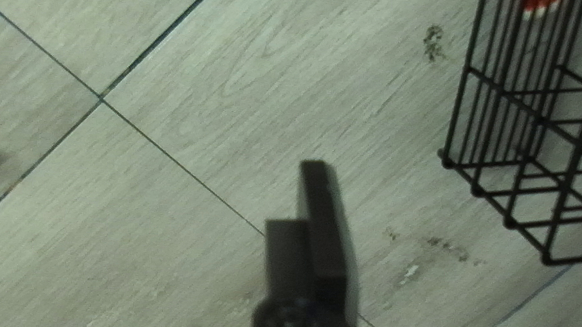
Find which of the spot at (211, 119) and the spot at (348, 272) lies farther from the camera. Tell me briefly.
That's the spot at (211, 119).

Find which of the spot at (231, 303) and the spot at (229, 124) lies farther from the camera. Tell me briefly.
That's the spot at (231, 303).

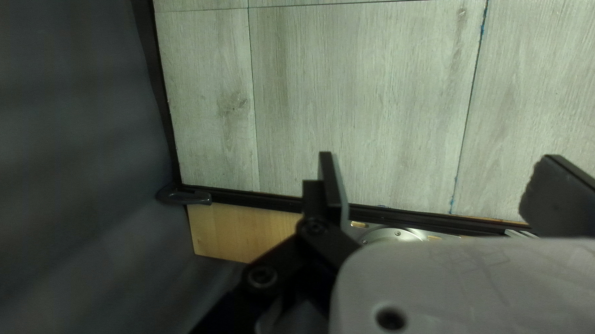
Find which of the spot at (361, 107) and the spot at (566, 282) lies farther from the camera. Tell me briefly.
That's the spot at (361, 107).

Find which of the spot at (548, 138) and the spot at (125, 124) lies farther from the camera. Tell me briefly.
That's the spot at (125, 124).

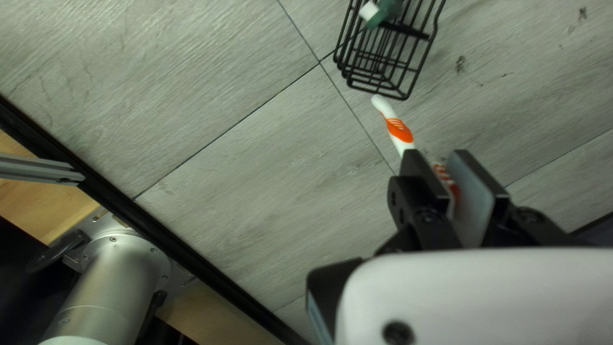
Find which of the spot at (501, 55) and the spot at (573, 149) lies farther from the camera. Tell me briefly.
That's the spot at (573, 149).

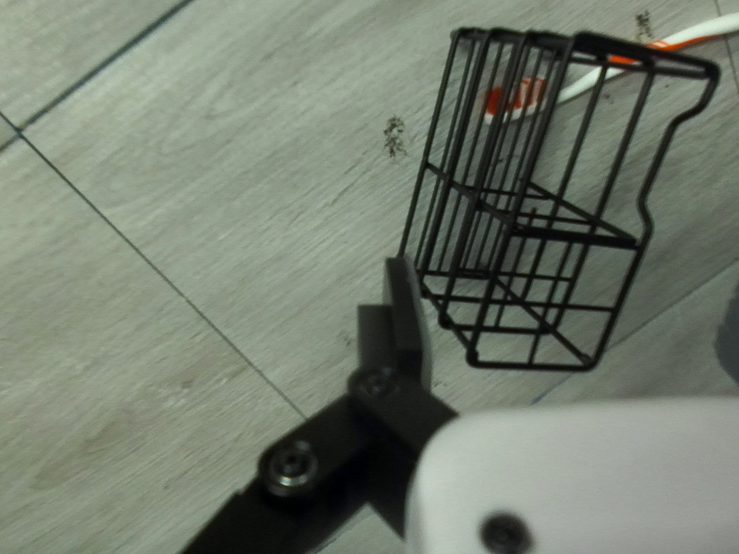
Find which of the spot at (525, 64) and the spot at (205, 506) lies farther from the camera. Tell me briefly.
That's the spot at (205, 506).

